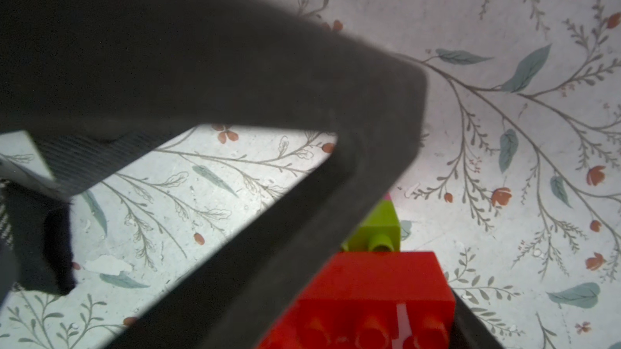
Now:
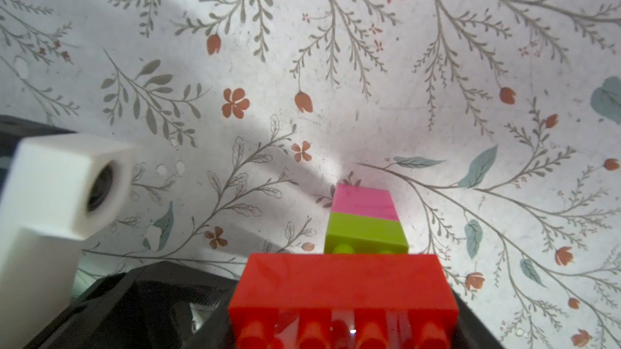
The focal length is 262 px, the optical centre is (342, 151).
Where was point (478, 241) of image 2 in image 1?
[511, 153]
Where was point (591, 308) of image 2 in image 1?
[611, 232]
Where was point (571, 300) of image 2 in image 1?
[593, 223]
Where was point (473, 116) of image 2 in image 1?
[531, 6]
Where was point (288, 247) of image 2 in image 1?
[307, 149]
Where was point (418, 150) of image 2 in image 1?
[464, 42]
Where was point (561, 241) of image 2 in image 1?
[597, 159]
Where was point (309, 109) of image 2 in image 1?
out of view
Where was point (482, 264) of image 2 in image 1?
[512, 179]
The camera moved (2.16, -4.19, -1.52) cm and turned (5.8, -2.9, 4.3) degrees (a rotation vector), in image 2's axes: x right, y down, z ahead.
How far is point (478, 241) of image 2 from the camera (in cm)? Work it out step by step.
Match in image 1: (511, 153)
Lens distortion: small, but non-square pixels can throw off triangulation
Estimated depth ≈ 15.7 cm
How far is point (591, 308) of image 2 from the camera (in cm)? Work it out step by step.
Match in image 1: (611, 232)
Lens distortion: small, but non-square pixels can throw off triangulation
Estimated depth ≈ 16.2 cm
